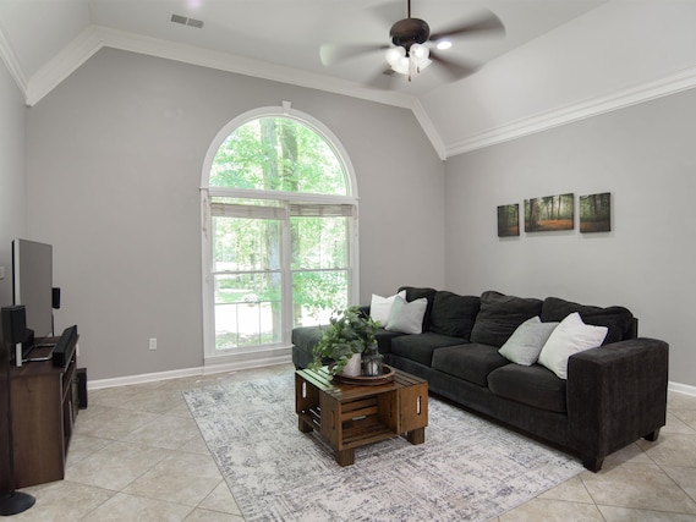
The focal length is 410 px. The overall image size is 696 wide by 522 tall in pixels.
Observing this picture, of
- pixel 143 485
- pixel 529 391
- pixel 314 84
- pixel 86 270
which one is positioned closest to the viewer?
pixel 143 485

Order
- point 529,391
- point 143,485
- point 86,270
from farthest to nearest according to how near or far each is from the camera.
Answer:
point 86,270 → point 529,391 → point 143,485

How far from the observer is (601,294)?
4464 mm

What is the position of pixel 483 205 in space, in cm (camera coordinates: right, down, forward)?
(186, -76, 575)

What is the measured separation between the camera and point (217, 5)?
357cm

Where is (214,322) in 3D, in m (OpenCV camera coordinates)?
(-1.51, 0.69, 4.60)

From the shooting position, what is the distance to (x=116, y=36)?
3975 millimetres

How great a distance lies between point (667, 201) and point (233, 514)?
4.41 m

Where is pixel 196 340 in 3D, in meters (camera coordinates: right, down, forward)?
(-1.66, 0.87, 4.46)

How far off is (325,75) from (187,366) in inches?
149

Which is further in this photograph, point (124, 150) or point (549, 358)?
point (124, 150)

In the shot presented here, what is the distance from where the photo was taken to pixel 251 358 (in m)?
4.79

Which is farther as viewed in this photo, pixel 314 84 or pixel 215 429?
pixel 314 84

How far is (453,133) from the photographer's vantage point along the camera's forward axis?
597 centimetres

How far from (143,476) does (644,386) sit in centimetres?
317

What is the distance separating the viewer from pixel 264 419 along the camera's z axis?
129 inches

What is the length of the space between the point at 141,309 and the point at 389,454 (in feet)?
9.55

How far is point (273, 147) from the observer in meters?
4.96

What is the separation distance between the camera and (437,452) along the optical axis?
2739 mm

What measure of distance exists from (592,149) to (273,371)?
13.9 feet

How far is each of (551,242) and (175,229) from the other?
13.9 ft

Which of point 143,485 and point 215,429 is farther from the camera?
point 215,429

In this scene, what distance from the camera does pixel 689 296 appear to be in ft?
12.5
